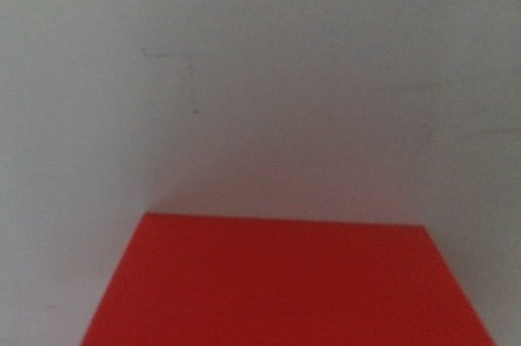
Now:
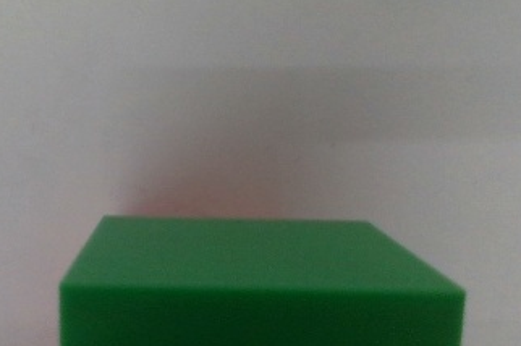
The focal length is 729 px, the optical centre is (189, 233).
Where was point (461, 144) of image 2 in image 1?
out of view
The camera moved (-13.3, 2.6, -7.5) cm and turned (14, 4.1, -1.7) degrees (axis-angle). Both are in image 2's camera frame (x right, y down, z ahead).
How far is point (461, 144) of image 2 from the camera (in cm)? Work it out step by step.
Match in image 1: out of view, so can't triangulate
Estimated depth ≈ 19.8 cm
